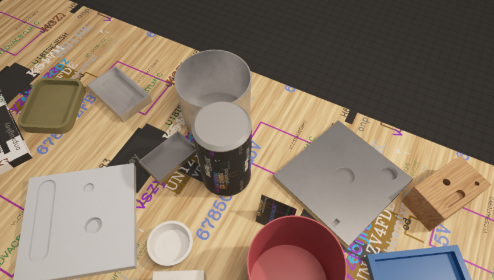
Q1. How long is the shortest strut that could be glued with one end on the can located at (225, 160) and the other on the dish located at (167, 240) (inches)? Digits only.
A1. 2.2

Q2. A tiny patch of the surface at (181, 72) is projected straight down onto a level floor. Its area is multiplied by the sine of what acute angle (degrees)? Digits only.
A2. 0

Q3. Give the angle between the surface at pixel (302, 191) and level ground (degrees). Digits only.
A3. 0

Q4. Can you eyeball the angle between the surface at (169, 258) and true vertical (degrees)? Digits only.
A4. 90

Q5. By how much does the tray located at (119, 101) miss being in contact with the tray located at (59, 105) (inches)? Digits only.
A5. 0.3

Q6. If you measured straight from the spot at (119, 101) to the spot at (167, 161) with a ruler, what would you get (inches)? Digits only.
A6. 5.2

